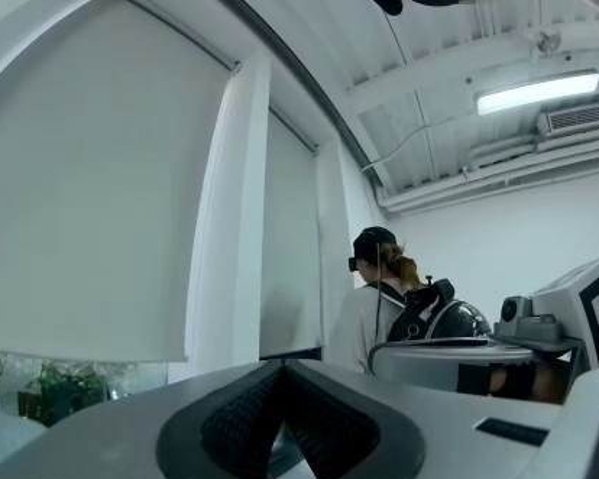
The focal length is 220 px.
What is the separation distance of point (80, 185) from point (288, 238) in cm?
83.0

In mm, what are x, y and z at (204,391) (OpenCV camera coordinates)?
(-34, 57, 65)

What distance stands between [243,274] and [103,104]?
2.033ft

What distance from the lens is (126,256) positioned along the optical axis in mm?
428

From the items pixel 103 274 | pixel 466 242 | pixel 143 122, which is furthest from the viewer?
pixel 466 242

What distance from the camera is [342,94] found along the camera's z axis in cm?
128.7

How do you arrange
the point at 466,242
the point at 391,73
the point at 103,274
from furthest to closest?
the point at 466,242
the point at 391,73
the point at 103,274

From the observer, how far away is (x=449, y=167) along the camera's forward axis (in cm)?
215.8

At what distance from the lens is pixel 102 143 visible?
1.341 feet

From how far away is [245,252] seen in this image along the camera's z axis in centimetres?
53.6

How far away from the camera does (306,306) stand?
104.4cm

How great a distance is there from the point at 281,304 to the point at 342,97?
52.13 inches

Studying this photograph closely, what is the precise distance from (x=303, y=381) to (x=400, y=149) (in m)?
2.260

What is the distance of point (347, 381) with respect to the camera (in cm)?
8.0

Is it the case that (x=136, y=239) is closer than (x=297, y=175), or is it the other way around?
(x=136, y=239)

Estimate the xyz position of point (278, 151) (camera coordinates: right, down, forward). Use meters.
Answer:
(-0.109, -0.486, 1.157)

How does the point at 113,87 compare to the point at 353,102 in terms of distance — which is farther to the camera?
the point at 353,102

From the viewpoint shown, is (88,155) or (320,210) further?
(320,210)

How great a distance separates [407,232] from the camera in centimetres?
244.3

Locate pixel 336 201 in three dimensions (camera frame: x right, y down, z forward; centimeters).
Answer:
(22.8, -23.3, 134.4)

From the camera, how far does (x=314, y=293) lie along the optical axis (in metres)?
1.135

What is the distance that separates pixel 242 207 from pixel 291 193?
24.70 inches

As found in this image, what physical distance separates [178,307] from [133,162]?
1.370 feet
